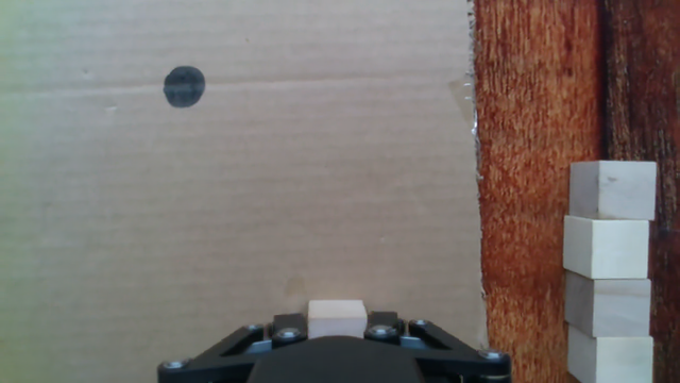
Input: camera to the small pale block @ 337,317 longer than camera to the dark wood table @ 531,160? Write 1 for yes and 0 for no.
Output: 0
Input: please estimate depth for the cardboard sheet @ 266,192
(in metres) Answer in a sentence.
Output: The cardboard sheet @ 266,192 has a depth from the camera of 0.257 metres.
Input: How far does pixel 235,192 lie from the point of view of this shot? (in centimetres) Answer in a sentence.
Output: Measured from the camera, pixel 235,192 is 25.6 centimetres away.
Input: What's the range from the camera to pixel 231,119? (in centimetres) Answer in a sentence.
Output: The camera is separated from pixel 231,119 by 25.5 centimetres.
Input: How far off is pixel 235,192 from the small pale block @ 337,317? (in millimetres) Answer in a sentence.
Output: The Euclidean distance from the small pale block @ 337,317 to pixel 235,192 measures 85 millimetres.
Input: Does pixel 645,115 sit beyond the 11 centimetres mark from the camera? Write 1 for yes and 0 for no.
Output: 1
